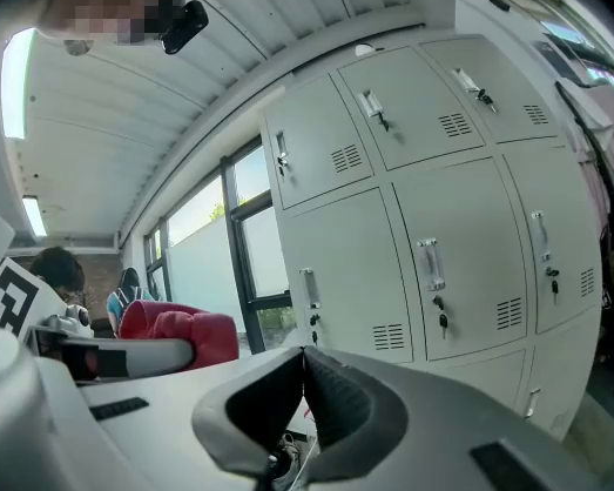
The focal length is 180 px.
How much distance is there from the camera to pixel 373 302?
383 mm

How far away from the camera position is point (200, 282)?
6.050 ft

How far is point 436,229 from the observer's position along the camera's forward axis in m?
0.336

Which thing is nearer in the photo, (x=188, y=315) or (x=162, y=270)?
(x=188, y=315)

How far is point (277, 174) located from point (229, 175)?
55.55 inches

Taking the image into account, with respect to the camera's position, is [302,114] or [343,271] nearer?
[343,271]

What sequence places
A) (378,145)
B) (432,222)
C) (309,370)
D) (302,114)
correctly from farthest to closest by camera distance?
1. (302,114)
2. (378,145)
3. (432,222)
4. (309,370)

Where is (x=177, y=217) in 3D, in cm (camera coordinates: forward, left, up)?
(217.7, 182.2, 42.5)

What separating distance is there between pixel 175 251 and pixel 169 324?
2693 mm

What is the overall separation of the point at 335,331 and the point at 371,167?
16.54 inches

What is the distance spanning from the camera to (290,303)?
1269 mm

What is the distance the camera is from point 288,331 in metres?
1.322

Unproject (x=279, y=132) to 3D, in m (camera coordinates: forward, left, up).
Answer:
(0.535, 0.086, 0.375)

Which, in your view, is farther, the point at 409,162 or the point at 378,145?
the point at 378,145

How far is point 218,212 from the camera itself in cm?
174.1

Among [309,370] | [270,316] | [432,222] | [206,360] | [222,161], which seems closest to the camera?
[309,370]

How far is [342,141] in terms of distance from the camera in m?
0.443

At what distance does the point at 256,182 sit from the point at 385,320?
1539mm

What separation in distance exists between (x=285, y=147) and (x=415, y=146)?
1.191 ft

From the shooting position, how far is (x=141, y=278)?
246.2cm

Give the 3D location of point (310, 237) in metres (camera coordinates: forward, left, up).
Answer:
(0.464, -0.009, 0.020)

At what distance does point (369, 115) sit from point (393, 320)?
0.522m

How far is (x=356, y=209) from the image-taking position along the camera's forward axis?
41.7cm
